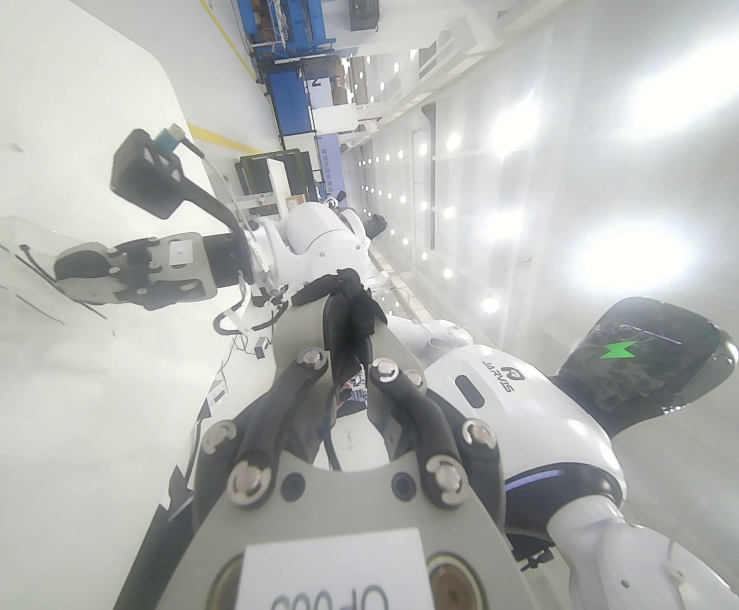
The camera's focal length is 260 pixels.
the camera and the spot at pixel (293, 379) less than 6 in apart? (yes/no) yes
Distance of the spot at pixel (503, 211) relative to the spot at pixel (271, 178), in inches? 165
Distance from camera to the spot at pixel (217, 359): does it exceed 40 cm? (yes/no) yes
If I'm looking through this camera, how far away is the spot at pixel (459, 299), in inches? 233
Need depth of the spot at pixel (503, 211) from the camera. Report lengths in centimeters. 453
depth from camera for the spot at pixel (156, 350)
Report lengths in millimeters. 394
